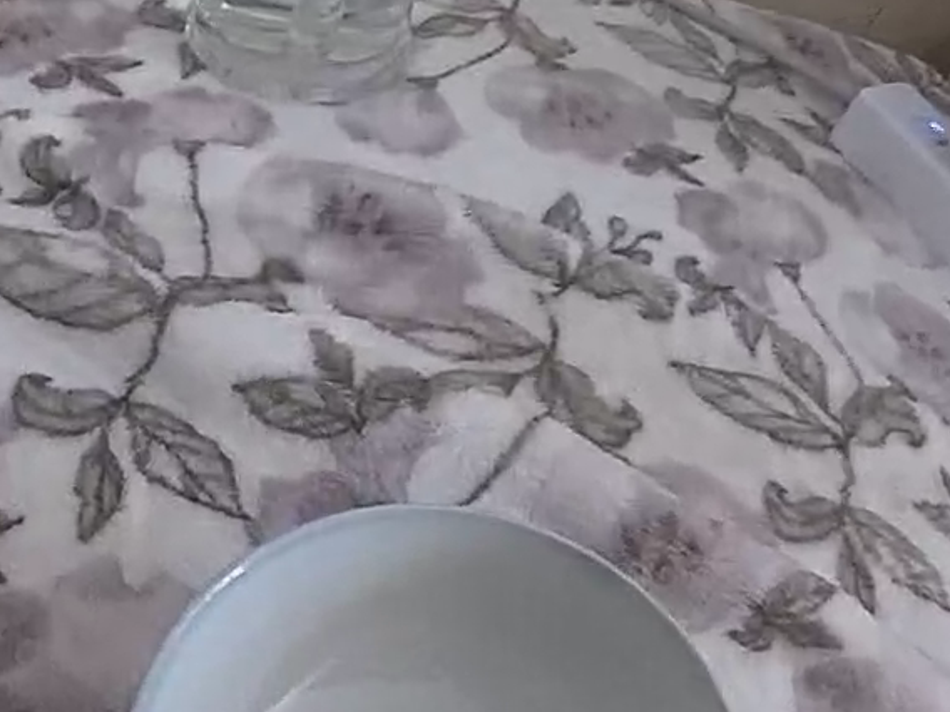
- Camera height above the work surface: 22 cm
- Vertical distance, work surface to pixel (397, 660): 3 cm
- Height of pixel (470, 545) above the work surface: 5 cm
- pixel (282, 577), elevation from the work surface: 5 cm
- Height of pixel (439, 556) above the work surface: 5 cm
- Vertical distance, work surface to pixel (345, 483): 0 cm
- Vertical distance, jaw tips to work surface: 9 cm
